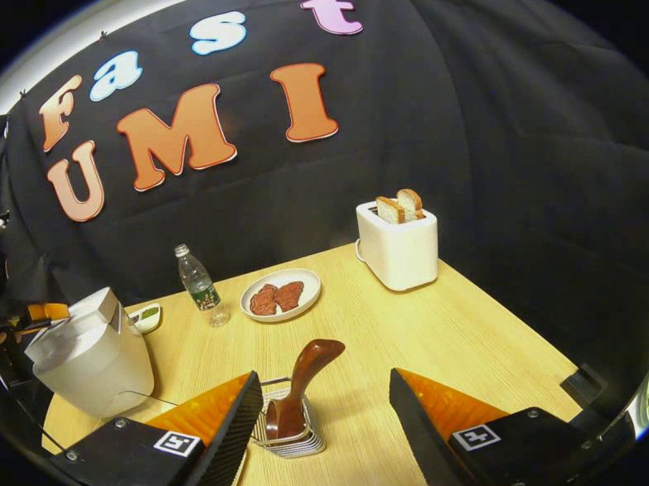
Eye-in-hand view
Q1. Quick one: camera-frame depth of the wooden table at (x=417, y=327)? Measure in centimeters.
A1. Around 43.6 cm

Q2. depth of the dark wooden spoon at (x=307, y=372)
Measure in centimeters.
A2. Around 20.4 cm

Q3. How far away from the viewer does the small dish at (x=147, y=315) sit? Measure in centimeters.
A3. Around 67.8 cm

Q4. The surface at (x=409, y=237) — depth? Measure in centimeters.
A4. Around 49.5 cm

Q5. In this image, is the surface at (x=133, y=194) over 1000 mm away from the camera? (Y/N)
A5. N

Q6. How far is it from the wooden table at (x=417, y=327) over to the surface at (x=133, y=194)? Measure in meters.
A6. Around 0.929 m

